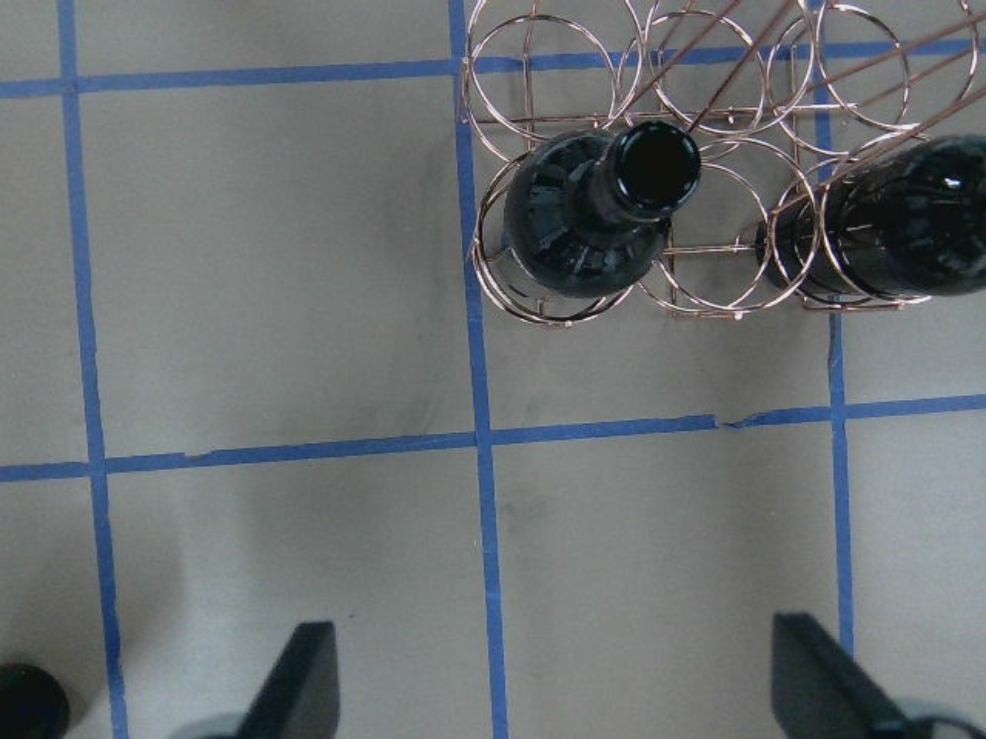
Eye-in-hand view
**Question:** Find the left/right offset of the bottle at pixel [613, 180] relative to the tips of the gripper. [meters] Format: JSON Positive means left.
**Answer:** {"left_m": -0.02}

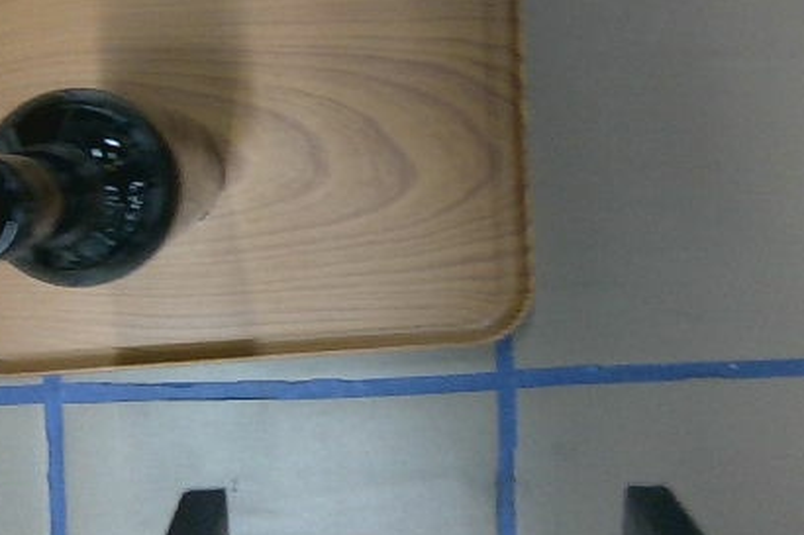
**Question:** Find the left/right offset of the bottle at pixel [79, 189] relative to the tips of the gripper. [meters] Format: JSON Use signs: + is left.
**Answer:** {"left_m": 0.10}

